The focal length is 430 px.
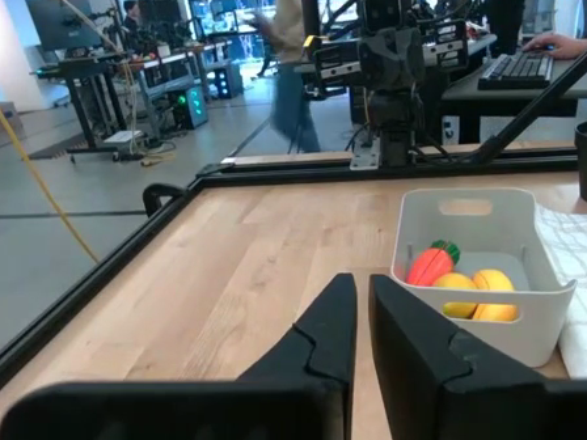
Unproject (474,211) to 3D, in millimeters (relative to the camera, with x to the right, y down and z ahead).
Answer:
(213, -10, 482)

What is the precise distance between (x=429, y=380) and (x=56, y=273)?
252.4cm

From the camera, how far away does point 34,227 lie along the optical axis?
9.360ft

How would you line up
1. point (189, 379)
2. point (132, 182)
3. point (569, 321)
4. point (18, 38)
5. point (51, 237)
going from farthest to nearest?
point (18, 38) → point (132, 182) → point (51, 237) → point (189, 379) → point (569, 321)

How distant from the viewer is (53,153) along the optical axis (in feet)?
14.040

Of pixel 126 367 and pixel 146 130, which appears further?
pixel 146 130

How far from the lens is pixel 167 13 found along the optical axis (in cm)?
438.7

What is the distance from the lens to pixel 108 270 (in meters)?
0.554

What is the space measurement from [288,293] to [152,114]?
395.1 centimetres

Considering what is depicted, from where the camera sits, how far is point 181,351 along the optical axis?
41.0cm

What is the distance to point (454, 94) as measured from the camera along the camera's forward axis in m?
0.984

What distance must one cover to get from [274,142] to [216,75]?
2.028 metres

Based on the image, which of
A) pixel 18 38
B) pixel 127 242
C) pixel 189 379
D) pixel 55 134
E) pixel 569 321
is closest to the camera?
pixel 569 321

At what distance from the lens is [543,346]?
30.9 centimetres

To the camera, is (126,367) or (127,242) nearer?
(126,367)

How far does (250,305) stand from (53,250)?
7.927 ft

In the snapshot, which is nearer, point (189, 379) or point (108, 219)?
point (189, 379)

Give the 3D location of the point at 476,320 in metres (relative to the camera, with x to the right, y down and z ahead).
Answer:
(0.141, 0.077, 0.315)

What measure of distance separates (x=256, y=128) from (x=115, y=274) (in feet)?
12.746

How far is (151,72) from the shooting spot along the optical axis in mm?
4287

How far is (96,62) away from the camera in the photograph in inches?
151.53

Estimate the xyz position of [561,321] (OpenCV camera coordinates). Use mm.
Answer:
(197, 75, 296)

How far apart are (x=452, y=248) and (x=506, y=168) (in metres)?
0.318
